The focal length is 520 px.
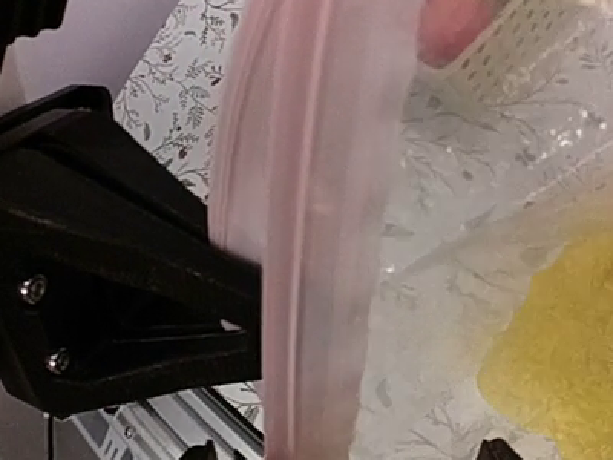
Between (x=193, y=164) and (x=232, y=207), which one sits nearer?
(x=232, y=207)

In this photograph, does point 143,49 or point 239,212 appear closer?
point 239,212

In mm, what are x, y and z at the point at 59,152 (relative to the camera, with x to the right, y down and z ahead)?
(-57, -17, 110)

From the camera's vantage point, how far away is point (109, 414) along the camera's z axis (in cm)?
45.2

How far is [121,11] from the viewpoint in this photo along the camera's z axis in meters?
0.592

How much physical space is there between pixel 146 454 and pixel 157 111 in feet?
1.150

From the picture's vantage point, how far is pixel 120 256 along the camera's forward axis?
9.5 cm

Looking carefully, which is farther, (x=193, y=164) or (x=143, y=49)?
(x=143, y=49)

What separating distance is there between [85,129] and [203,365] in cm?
6.3

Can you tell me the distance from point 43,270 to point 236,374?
0.047 m

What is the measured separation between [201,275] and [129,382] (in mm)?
38

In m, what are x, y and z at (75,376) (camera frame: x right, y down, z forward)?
(-0.055, 0.035, 0.113)

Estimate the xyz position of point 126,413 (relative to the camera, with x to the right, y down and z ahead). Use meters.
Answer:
(-0.167, 0.169, 0.445)

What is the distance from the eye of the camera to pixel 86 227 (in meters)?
0.094

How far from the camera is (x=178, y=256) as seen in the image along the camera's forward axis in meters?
0.096

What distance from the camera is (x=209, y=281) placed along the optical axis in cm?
9.6

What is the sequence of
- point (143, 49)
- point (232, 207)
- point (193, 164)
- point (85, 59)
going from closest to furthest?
point (232, 207) → point (193, 164) → point (85, 59) → point (143, 49)

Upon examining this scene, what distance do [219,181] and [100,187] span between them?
0.028 metres

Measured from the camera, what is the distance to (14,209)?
9.1 centimetres

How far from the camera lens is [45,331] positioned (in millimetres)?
106

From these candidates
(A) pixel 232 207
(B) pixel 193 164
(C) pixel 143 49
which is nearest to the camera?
(A) pixel 232 207

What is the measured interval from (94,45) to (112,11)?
48mm

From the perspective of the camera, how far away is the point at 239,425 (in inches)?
15.14
